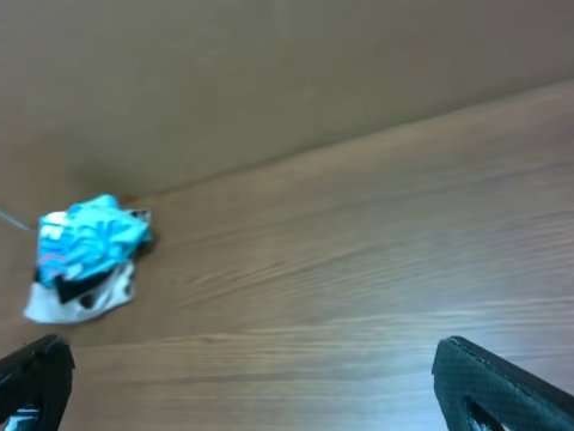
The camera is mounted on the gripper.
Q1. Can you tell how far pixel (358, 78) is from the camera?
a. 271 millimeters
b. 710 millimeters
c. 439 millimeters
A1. b

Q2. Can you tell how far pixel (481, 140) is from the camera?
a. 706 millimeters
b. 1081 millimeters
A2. a

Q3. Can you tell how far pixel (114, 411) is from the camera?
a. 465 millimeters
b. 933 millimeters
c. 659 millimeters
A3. c

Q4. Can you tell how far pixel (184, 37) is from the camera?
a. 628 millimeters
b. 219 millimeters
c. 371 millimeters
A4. a

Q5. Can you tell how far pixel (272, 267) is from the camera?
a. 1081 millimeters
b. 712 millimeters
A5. b

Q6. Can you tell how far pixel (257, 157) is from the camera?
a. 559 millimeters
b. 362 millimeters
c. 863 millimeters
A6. c

